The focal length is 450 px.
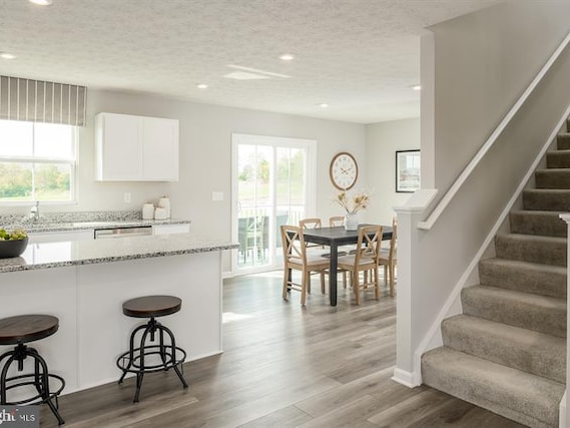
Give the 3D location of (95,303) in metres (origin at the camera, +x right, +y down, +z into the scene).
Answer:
(-1.27, 0.60, 3.07)

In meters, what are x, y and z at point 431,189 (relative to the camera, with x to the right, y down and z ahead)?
(1.04, -0.17, 3.21)

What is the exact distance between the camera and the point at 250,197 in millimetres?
6933

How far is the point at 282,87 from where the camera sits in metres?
5.21

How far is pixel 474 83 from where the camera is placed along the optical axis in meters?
3.50

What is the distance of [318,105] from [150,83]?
2.36 metres

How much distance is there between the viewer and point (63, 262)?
2.72m

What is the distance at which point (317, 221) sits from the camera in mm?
6393

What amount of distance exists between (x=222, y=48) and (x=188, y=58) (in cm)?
45

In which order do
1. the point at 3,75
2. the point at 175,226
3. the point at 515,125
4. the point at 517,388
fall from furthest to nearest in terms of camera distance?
the point at 175,226 → the point at 3,75 → the point at 515,125 → the point at 517,388

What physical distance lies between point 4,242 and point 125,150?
8.94 feet

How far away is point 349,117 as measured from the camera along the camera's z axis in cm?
752

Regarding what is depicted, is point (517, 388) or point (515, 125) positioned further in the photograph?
point (515, 125)

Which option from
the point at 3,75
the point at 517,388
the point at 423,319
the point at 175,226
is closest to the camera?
the point at 517,388

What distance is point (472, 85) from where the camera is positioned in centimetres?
348

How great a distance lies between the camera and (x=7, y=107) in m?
4.73

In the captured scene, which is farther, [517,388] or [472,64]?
[472,64]

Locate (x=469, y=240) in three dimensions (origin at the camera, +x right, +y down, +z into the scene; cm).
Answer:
(144, 20, 351)

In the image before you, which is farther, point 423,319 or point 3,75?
point 3,75

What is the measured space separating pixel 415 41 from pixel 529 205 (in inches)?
69.0

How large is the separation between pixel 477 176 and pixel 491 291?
0.88 meters

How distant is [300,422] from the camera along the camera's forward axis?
259 centimetres

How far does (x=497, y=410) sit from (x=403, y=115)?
212 inches
